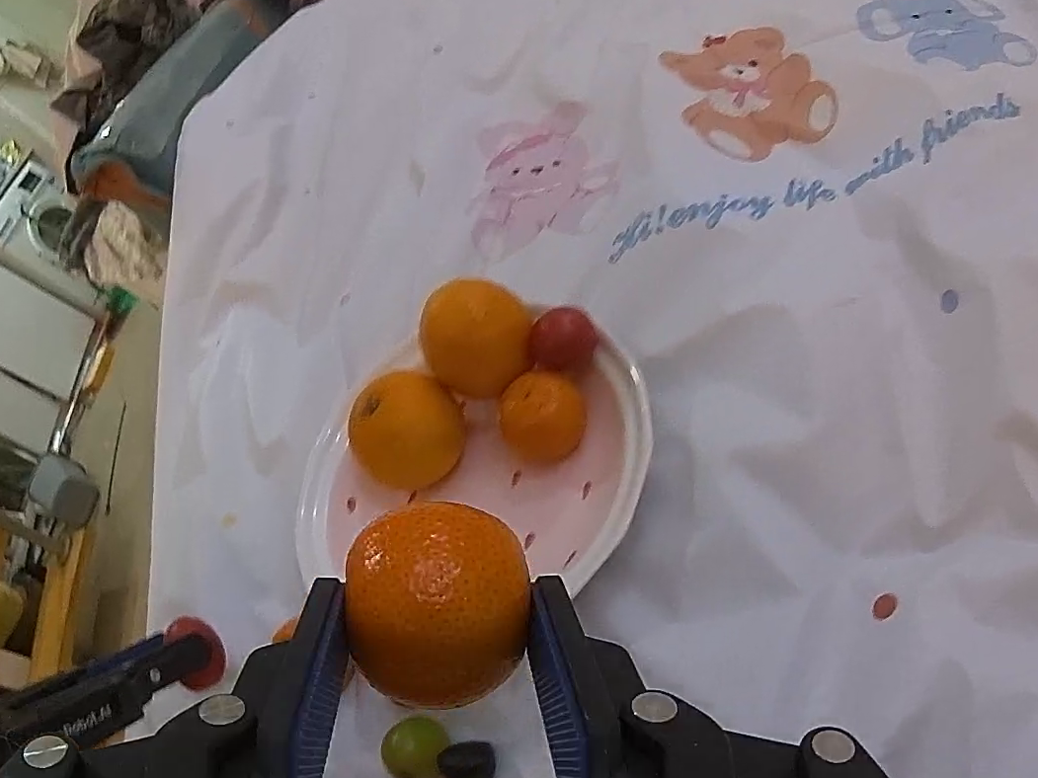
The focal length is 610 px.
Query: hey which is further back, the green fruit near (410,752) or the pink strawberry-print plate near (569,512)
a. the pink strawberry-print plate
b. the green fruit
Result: a
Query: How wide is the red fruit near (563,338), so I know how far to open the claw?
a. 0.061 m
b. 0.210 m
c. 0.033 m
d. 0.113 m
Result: c
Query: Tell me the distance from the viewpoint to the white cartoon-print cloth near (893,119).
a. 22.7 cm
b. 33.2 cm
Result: a
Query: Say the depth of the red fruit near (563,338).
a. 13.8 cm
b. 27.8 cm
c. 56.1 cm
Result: b
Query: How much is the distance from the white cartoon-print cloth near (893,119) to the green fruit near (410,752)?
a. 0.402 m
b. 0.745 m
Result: a
